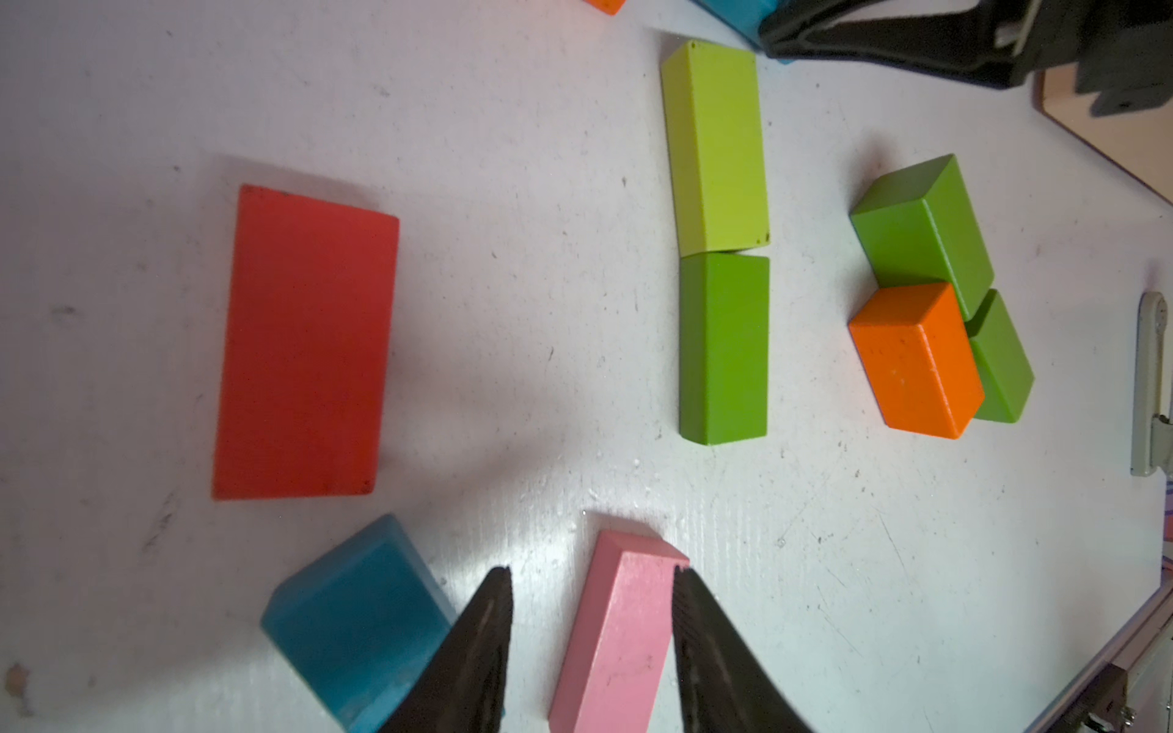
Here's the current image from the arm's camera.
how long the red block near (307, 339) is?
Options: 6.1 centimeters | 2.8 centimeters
6.1 centimeters
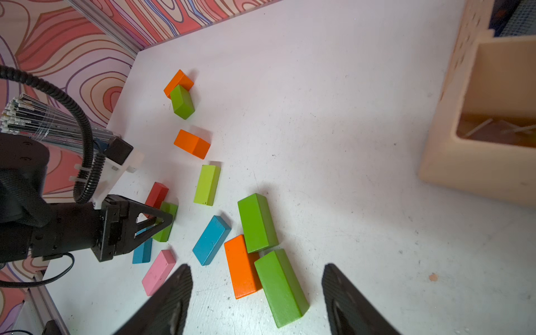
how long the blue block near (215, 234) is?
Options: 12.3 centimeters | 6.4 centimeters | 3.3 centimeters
6.4 centimeters
